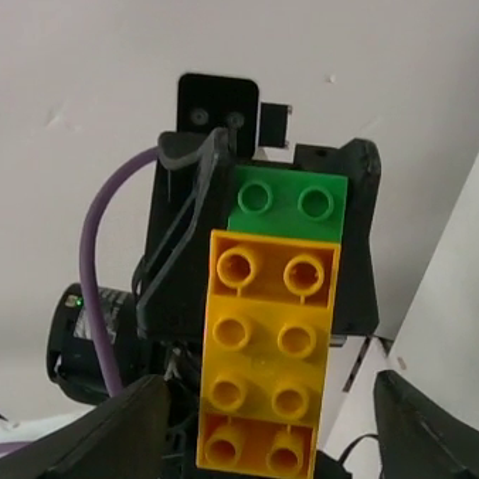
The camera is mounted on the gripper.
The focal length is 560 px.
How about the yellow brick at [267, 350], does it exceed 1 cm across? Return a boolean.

true

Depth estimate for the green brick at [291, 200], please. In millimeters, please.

143 mm

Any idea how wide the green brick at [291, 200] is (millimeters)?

17 mm

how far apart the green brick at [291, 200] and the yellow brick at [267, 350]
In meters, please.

0.039 m

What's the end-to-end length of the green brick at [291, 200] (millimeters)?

28 mm

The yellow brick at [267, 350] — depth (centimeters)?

14.1 cm

